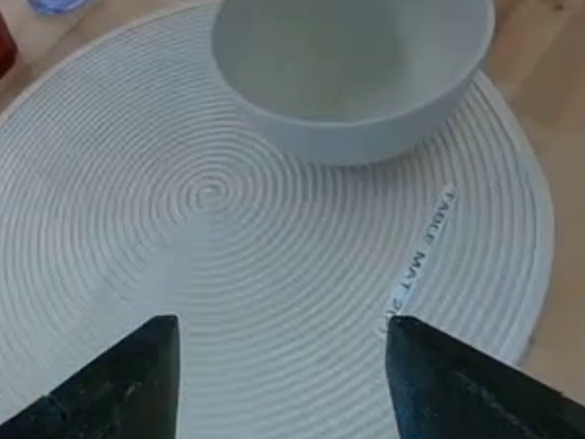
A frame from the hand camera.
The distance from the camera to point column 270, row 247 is 35.2 cm.
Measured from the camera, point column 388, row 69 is 40.4 cm away.
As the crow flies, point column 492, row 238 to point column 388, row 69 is 13.0 cm.
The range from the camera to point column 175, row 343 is 9.7 cm.
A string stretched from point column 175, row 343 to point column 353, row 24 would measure 33.2 cm.
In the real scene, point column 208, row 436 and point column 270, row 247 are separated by 10.6 cm, point to point.
